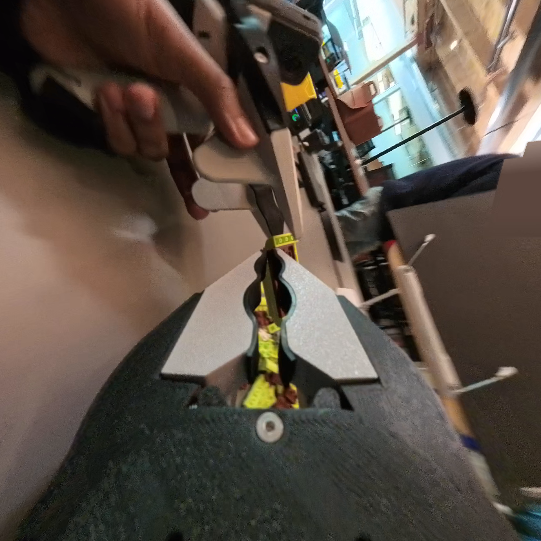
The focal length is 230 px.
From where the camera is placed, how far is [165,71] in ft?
0.388

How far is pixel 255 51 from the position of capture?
0.121 meters

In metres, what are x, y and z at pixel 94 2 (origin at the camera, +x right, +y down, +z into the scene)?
(-0.076, -0.115, 0.098)

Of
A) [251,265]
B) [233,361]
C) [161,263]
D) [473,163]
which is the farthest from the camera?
[473,163]

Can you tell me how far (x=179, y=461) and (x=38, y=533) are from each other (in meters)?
0.024

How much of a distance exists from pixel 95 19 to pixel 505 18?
5.487m

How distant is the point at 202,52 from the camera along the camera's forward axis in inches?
4.53

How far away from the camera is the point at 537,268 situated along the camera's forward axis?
1.247ft

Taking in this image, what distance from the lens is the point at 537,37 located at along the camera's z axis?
2220mm

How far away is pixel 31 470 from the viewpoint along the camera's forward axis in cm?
9.2

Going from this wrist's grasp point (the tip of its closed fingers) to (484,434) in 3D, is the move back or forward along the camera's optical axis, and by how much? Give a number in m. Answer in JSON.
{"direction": "forward", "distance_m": 0.167}

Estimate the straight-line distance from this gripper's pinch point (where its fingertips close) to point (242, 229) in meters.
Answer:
0.126

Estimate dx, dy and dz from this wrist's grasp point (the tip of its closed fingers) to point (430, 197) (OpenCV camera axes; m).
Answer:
(0.518, -0.224, 0.584)

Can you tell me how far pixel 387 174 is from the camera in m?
2.490

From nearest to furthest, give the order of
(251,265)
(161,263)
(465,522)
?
(465,522)
(251,265)
(161,263)

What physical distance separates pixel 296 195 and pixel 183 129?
0.088 m

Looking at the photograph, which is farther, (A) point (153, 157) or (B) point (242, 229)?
(B) point (242, 229)

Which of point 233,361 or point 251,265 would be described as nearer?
point 233,361

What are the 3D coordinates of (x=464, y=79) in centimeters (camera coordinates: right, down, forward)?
(405.7, -398.7, 474.0)

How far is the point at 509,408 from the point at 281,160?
1.528 ft

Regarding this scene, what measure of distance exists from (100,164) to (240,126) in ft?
0.330

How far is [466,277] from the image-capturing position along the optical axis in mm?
395

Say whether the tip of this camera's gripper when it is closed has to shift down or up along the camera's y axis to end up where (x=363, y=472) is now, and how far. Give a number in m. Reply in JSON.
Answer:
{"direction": "down", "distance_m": 0.053}

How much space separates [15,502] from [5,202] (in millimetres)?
126

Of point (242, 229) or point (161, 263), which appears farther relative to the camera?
point (242, 229)

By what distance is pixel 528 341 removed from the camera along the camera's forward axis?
346mm

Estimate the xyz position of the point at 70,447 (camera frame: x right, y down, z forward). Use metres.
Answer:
(-0.089, 0.079, 0.101)
